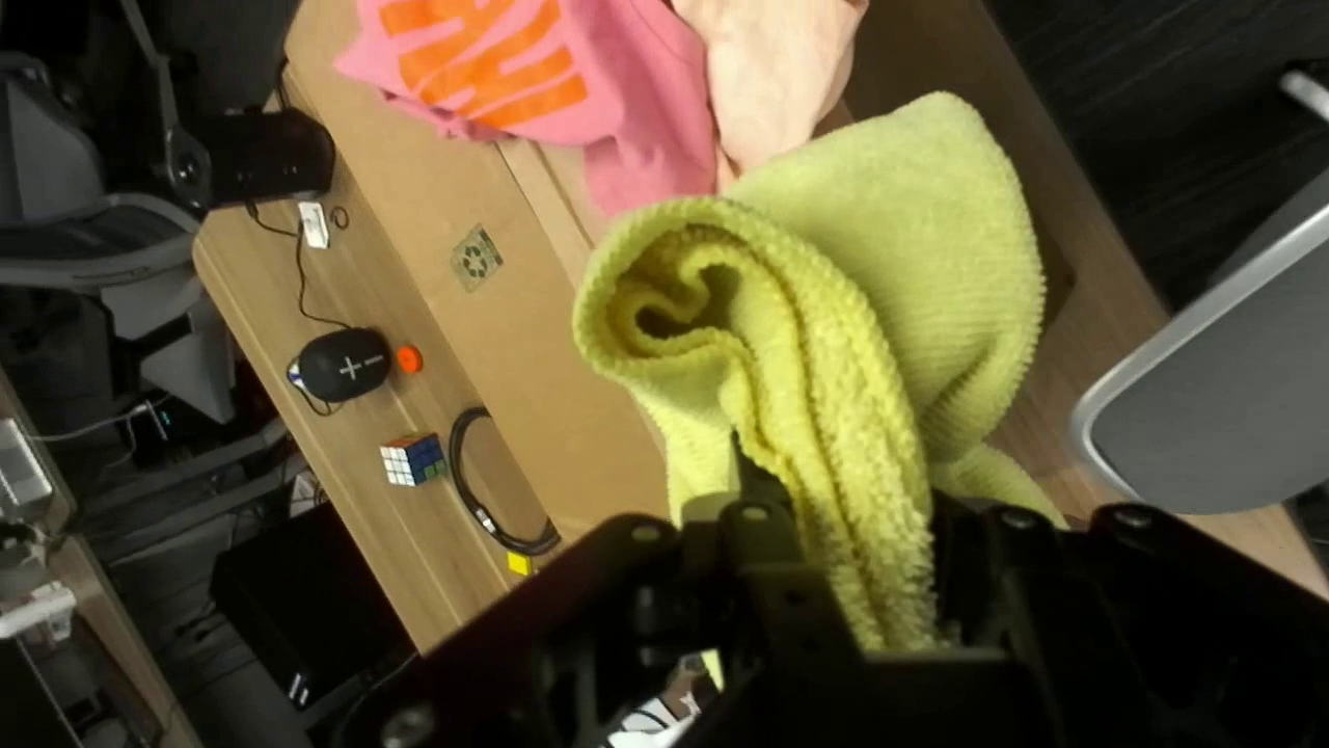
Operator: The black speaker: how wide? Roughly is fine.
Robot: 135 millimeters
